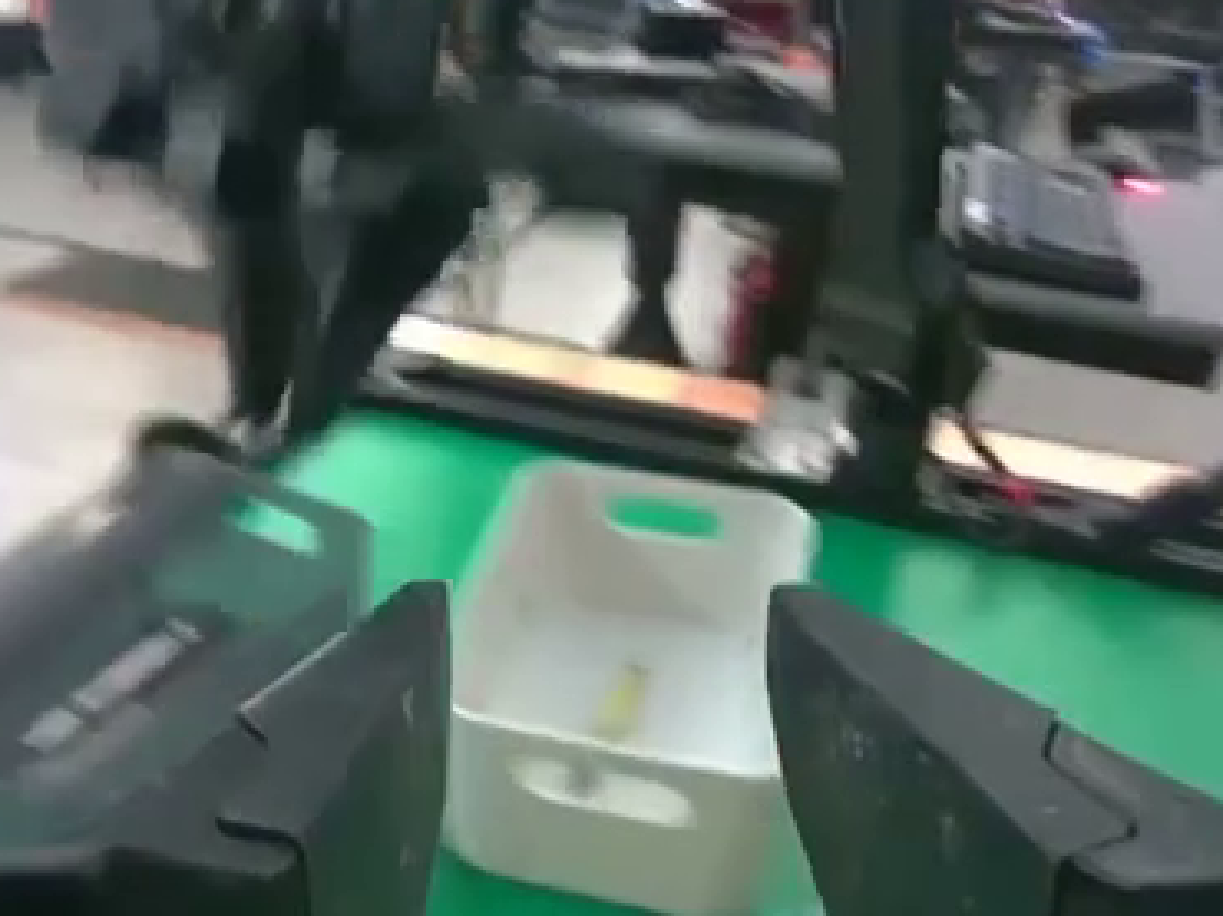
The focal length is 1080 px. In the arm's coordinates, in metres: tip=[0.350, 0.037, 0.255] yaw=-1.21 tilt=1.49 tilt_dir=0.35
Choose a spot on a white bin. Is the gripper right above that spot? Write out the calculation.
White bin: at (619, 778)
Spot straight below the gripper: below the image
Gap right in the image: about 0.045 m
Gap up in the image: about 0.205 m
Image right, in the arm's axes = (cos(yaw), sin(yaw)) = (cos(-1.21), sin(-1.21)) = (0.353, -0.936)
Image up, in the arm's axes = (-sin(yaw), cos(yaw)) = (0.936, 0.353)
Move = gap right * image right + gap up * image up = 0.045 * (0.353, -0.936) + 0.205 * (0.936, 0.353) = (0.208, 0.030) m
New position = tip + move = (0.350, 0.037) + (0.208, 0.030) = (0.558, 0.067) m
Length of the move = sqrt(0.208^2 + 0.030^2) = 0.210 m
Lined up (within 0.02 m)? 0.210 >= 0.02, so no
